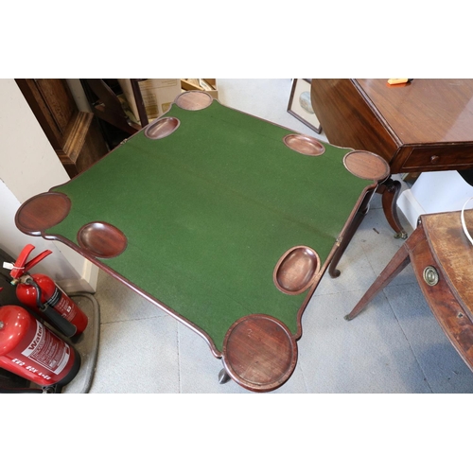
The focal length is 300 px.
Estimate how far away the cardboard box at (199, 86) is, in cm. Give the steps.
Opposite edges: (181, 88), (216, 88)
Physical span: about 27.7 cm
Span in pixels = 216 - 181 = 35 px
Depth = focal length * physical span / span in pixels = 300 * 27.7 / 35 = 237.4 cm
